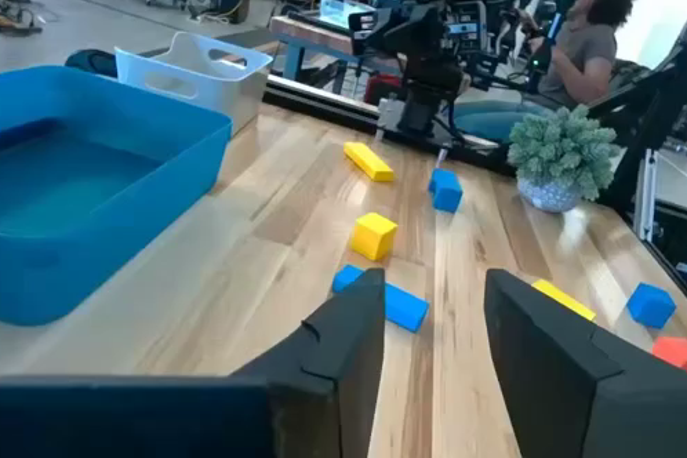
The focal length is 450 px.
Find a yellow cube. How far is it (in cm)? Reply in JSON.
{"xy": [375, 229], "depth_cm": 40.9}
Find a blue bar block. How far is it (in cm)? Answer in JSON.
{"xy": [406, 306], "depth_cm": 34.6}
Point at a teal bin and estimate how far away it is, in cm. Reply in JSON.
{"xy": [90, 155], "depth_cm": 42.7}
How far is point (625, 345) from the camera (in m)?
0.069
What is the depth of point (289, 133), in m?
0.632
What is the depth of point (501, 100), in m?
0.713
